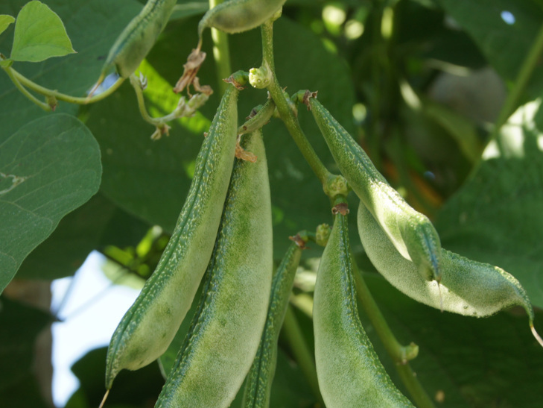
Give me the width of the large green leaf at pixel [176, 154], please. Best guess: 9.3 centimetres.
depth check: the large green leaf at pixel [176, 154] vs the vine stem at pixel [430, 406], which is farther The farther one is the large green leaf.
